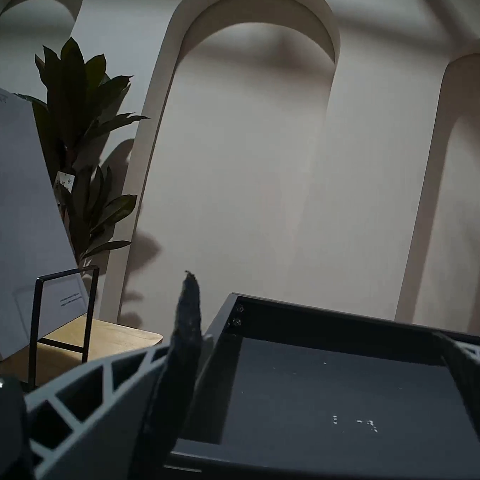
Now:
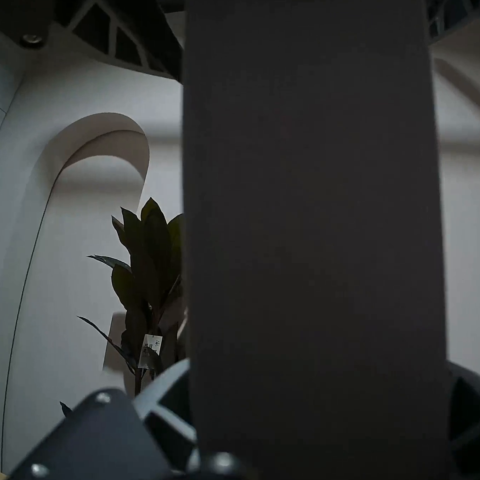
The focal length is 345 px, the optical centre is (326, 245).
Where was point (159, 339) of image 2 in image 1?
[71, 177]
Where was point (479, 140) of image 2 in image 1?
[413, 31]
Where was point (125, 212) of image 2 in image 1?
[46, 51]
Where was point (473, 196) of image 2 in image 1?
[395, 88]
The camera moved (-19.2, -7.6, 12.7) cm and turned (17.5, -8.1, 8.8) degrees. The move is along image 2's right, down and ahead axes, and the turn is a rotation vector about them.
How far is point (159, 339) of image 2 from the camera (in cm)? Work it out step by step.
In image 1: (71, 177)
Lens distortion: too large to triangulate
Depth by eye ≈ 128.3 cm
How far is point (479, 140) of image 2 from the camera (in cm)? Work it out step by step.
In image 1: (413, 31)
Lens distortion: too large to triangulate
Depth by eye ≈ 160.1 cm
